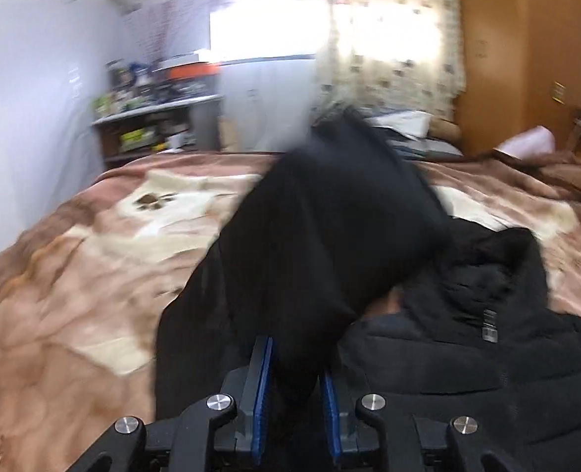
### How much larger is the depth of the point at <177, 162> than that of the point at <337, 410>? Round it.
0.95 m.

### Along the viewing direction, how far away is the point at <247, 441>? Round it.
0.06 m.

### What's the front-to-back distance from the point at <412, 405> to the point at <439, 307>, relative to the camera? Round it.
0.10 m.

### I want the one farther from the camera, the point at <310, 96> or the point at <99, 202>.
The point at <310, 96>.

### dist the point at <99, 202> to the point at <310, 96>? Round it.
1.43 m.

